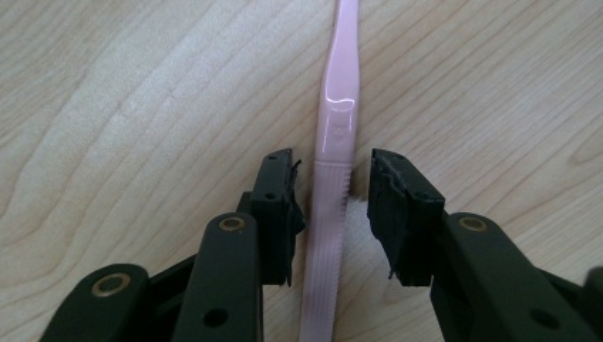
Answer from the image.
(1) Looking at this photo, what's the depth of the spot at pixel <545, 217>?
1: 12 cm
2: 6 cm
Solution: 1: 12 cm
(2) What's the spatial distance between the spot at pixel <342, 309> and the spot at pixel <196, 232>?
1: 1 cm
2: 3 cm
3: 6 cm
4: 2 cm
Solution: 3: 6 cm
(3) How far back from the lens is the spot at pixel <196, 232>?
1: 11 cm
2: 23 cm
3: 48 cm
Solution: 1: 11 cm
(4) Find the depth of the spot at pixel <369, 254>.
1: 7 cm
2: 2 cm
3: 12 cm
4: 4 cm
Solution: 3: 12 cm
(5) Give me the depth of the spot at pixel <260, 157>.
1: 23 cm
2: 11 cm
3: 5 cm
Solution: 2: 11 cm
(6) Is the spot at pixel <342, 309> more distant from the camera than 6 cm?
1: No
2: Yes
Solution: 2: Yes
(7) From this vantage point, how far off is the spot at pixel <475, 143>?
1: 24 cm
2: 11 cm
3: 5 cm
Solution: 2: 11 cm
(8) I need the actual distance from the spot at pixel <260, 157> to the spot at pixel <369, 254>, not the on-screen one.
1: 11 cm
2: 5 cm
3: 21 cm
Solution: 2: 5 cm
